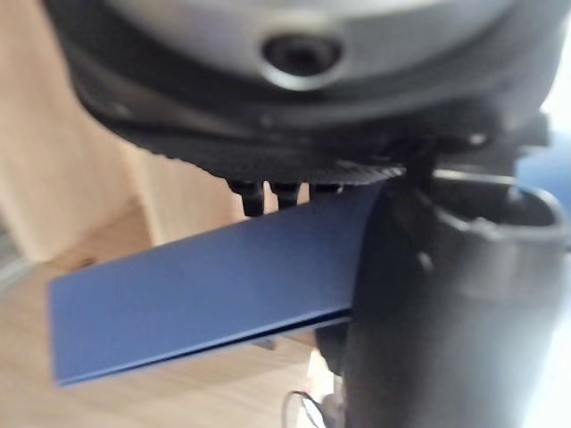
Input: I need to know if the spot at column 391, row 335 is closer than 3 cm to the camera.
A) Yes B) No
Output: B) No
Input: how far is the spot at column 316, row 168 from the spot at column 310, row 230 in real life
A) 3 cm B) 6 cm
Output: A) 3 cm
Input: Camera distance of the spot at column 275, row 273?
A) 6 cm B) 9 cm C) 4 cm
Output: B) 9 cm
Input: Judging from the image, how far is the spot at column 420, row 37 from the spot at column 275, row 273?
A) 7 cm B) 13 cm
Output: A) 7 cm
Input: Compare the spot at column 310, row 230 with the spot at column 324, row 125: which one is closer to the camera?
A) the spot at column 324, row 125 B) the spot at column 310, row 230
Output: A) the spot at column 324, row 125
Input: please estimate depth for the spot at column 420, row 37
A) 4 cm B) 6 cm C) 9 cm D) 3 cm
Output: A) 4 cm
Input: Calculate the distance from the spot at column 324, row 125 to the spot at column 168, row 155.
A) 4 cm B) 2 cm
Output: A) 4 cm
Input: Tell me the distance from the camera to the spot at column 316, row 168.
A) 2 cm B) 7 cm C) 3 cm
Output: B) 7 cm
